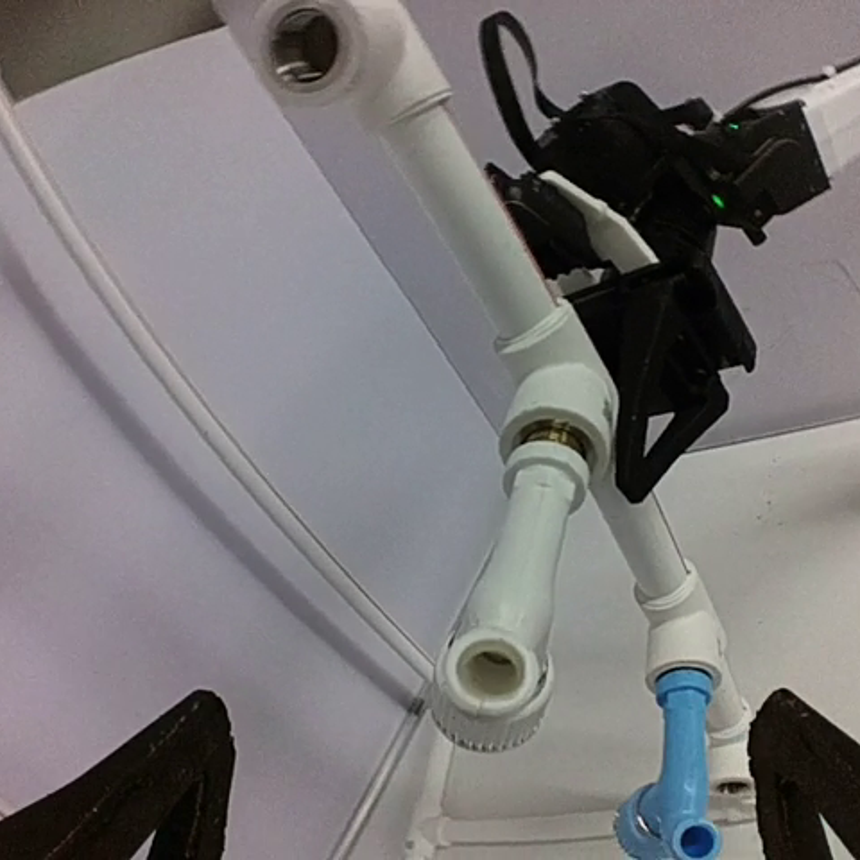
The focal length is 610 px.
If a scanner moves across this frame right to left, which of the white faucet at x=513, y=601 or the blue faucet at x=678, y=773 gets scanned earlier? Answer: The blue faucet
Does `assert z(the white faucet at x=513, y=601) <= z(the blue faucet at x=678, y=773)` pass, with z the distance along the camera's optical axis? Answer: Yes
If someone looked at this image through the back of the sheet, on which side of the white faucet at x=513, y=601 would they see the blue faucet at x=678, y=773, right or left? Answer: Left
